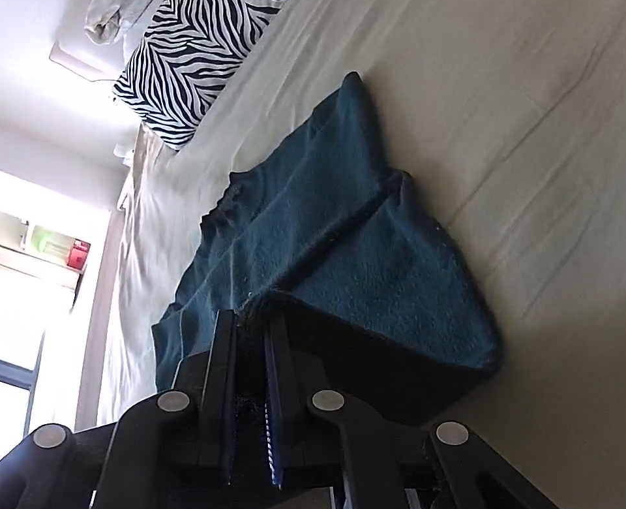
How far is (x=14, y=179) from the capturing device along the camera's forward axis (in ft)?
5.845

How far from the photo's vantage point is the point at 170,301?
2.063ft

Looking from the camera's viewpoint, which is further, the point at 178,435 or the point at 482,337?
the point at 482,337

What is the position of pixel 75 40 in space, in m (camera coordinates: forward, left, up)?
(1.502, 1.121, 1.029)

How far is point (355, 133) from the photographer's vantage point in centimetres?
34.9

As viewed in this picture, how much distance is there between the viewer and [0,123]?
183.6 centimetres

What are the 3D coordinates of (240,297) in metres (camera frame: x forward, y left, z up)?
(0.424, 0.076, -0.046)

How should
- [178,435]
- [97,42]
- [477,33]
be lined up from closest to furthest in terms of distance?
[178,435] < [477,33] < [97,42]

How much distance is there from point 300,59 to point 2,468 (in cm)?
56.3

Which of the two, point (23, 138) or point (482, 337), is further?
point (23, 138)

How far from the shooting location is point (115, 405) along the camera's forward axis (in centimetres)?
70.1

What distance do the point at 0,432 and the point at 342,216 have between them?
2.653 m

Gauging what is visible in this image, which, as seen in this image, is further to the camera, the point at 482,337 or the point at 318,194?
the point at 318,194

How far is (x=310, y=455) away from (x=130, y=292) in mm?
902

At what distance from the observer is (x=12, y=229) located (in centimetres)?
218.6

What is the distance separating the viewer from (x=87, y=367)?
1.467 m

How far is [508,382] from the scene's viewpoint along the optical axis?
18.9 centimetres

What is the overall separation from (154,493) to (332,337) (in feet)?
0.259

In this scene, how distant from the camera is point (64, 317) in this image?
242.5 cm

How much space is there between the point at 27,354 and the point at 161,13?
2.431m

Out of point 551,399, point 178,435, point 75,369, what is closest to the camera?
point 178,435

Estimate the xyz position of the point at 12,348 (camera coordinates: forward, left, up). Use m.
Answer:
(2.098, 1.956, -0.689)

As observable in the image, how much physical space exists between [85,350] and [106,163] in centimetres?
127.8
